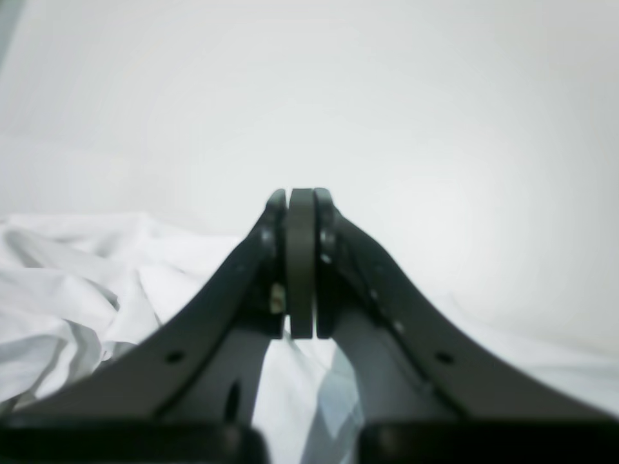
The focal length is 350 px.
Q1. Tell me which of the point at <121, 96> and the point at <521, 178> is more distant from the lens.
A1. point at <121, 96>

Q2. Is the point at <161, 182> or the point at <356, 180> the nearer one?
A2. point at <356, 180>

Q3. From where this photo was taken, how far away is the point at <259, 86> (cm)?
A3. 26.2

Q4. If I'm looking through this camera, how far away is the point at <460, 181> (cm)?
A4. 19.2

Q5. How far would I have to move to get from the point at <460, 181> to the point at <121, 96> in a straight line (cm)?
A5. 28.9

Q6. Tell me how far into the scene the point at <230, 50> sits, measured from the camera. (Unit: cm)
A6. 28.2

